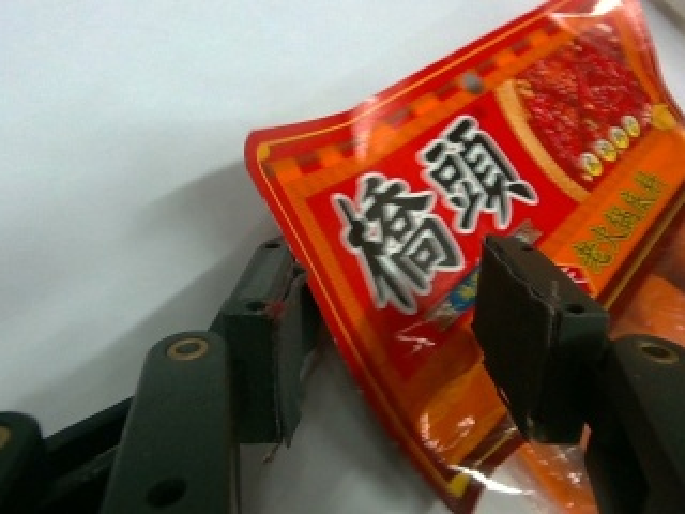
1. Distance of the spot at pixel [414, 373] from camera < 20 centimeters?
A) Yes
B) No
A)
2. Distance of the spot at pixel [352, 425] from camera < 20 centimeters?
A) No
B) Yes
B)
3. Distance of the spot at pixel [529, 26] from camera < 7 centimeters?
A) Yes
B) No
B)
